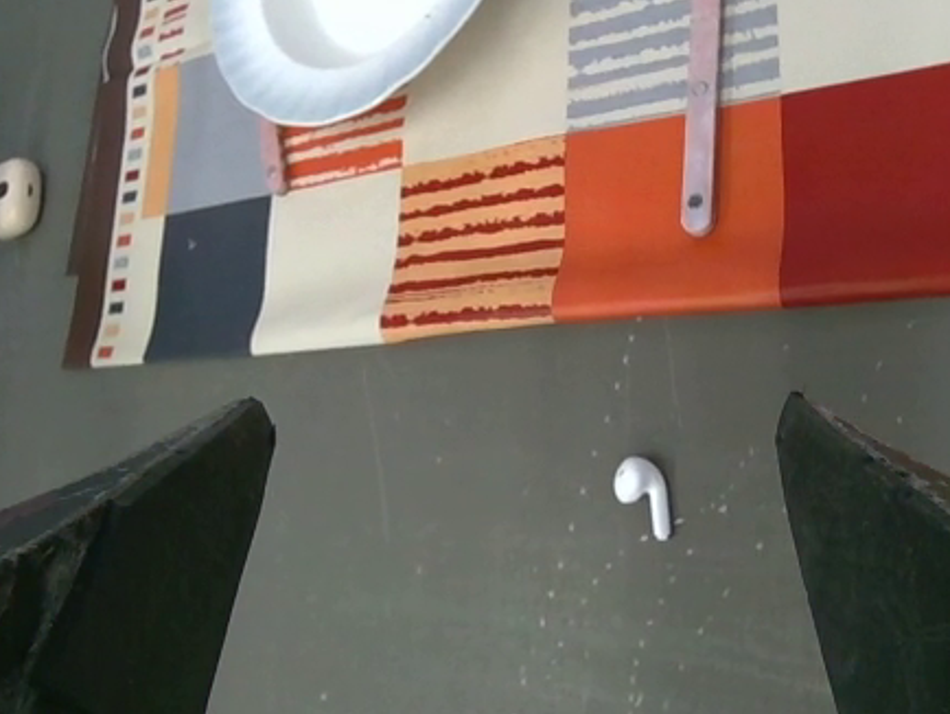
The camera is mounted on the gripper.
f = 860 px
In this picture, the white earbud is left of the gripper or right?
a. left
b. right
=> b
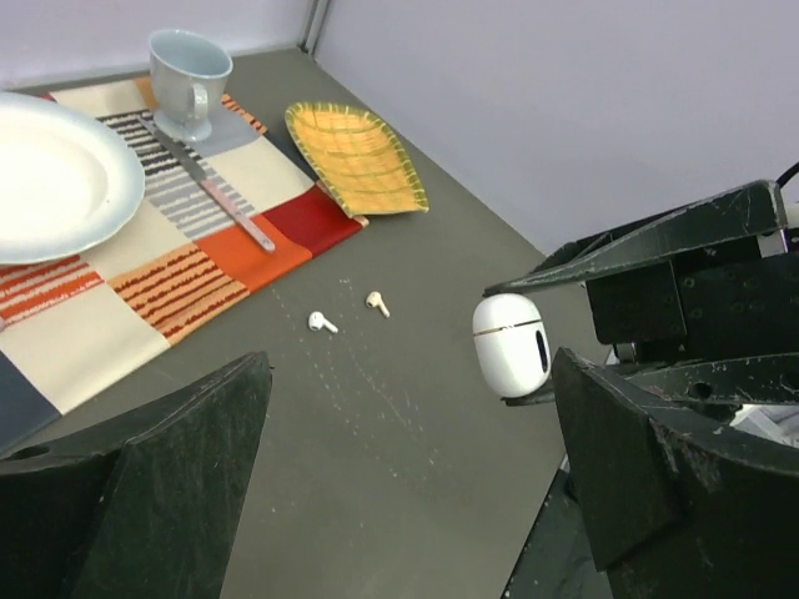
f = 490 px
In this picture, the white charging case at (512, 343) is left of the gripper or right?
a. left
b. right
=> b
